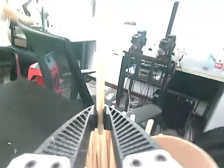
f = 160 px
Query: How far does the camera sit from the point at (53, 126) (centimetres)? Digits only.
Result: 43.9
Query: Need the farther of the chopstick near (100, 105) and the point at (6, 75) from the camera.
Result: point at (6, 75)
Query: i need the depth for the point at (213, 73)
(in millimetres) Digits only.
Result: 1342
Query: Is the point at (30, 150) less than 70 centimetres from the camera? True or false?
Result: true
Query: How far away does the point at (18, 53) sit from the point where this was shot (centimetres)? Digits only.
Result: 158.2
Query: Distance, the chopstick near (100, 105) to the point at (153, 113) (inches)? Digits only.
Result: 23.2
